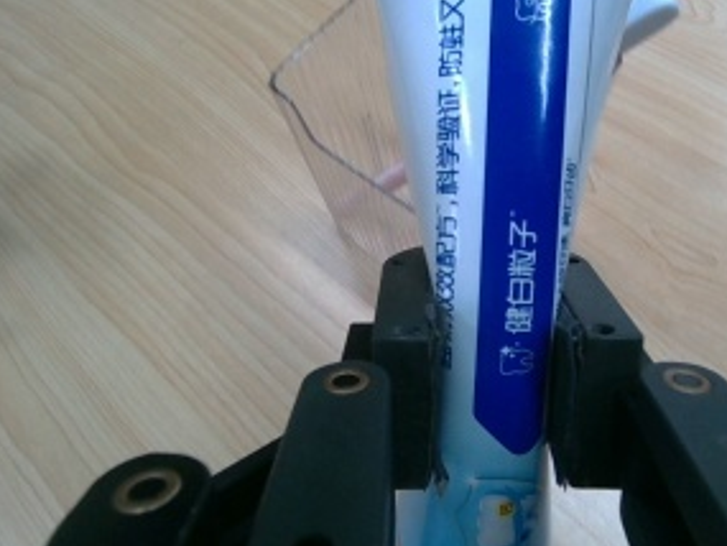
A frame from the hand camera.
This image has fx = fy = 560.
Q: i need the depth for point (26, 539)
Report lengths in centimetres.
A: ~26.6 centimetres
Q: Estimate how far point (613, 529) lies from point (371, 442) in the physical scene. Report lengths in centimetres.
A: ~21.2 centimetres
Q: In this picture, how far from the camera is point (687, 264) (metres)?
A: ~0.270 metres
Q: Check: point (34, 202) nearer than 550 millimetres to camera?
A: Yes
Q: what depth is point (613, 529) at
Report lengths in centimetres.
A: ~22.3 centimetres
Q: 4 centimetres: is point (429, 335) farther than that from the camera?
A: Yes
